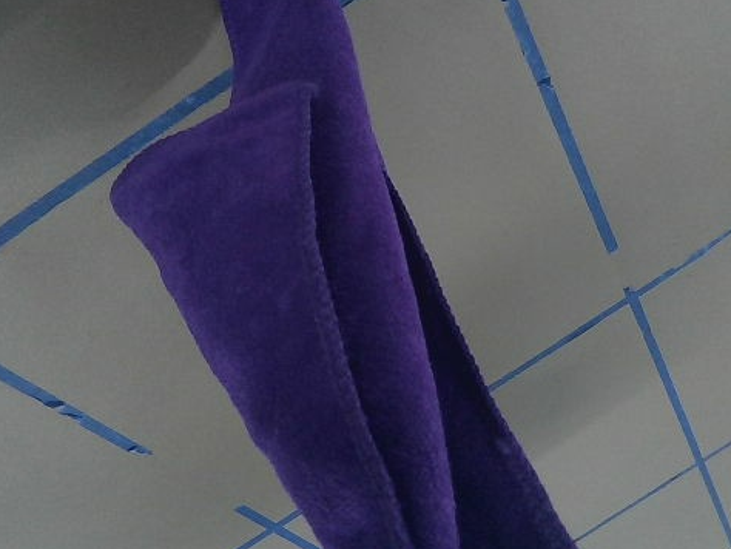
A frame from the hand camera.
[request] camera to the spot at pixel <614, 191> distance pls
[reply] 55.4 cm.
[request] How much distance separates the camera from the spot at pixel <333, 514>?
[reply] 17.2 cm.
[request] I'd like the distance from the camera to the spot at pixel <182, 534>.
[reply] 65.0 cm.
[request] Quick check: how far is the spot at pixel <182, 534> from the spot at pixel <614, 191>?
[reply] 47.1 cm.
[request] Tell me how far into the scene the spot at pixel <508, 310> sits, measured from the camera.
[reply] 60.5 cm.
[request] Distance, the spot at pixel <14, 6> to the spot at pixel <333, 514>?
[reply] 29.5 cm.
